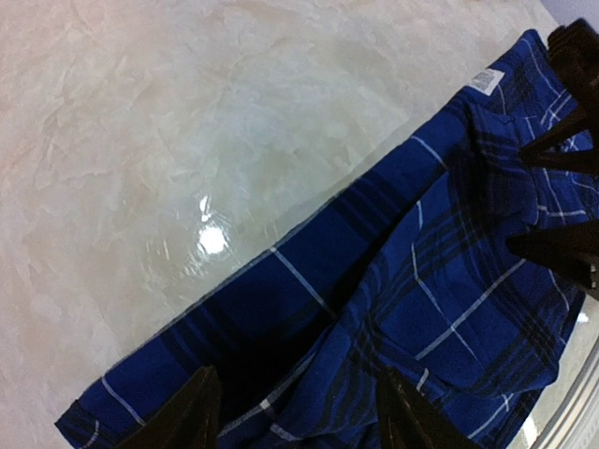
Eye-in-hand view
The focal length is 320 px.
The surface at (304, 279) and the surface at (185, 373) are 8.5 centimeters apart.
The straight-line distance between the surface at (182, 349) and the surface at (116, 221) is 8.6 centimeters.
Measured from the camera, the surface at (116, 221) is 17.3 centimeters away.
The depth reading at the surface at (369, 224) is 18.8 centimeters.
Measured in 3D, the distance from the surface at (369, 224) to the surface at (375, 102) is 10.2 centimeters.
